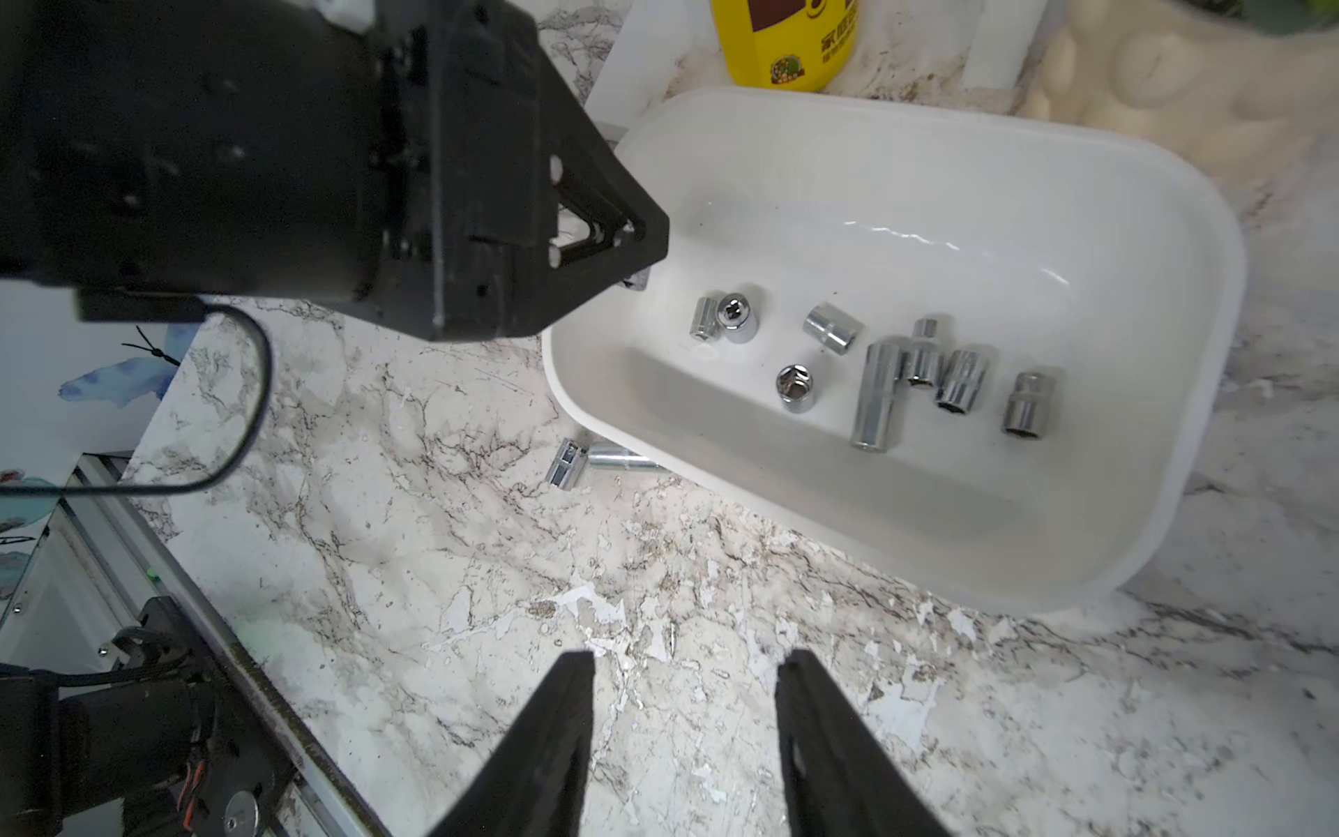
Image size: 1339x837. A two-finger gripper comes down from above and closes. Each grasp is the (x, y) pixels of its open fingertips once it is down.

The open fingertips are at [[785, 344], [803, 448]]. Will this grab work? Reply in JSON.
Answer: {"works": true}

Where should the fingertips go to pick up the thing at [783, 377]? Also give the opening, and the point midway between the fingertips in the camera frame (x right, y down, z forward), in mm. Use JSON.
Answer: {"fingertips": [[760, 407], [835, 380]], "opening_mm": 39, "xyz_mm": [65, -10, 241]}

